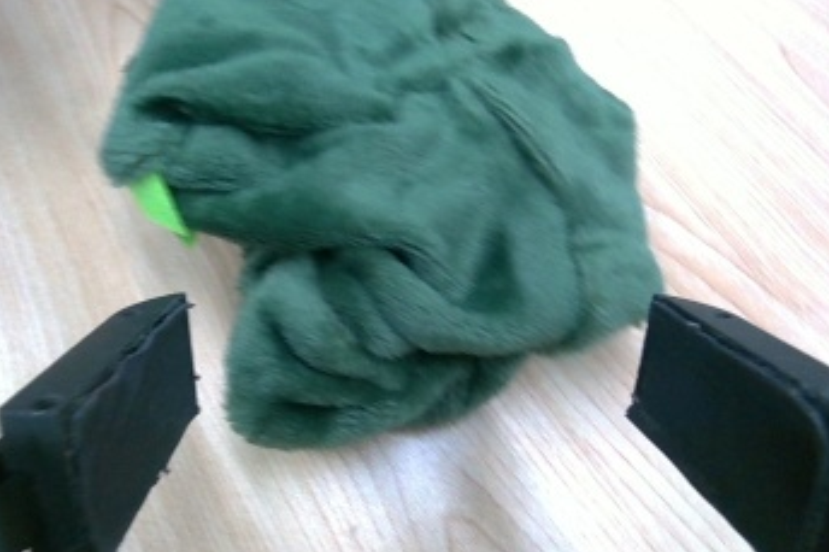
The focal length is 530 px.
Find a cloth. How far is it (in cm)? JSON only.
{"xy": [384, 136], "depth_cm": 12.3}
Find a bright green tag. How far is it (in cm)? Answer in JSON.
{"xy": [153, 194], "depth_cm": 12.5}
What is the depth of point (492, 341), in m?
0.113
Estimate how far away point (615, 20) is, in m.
0.222
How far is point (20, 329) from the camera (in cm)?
15.4
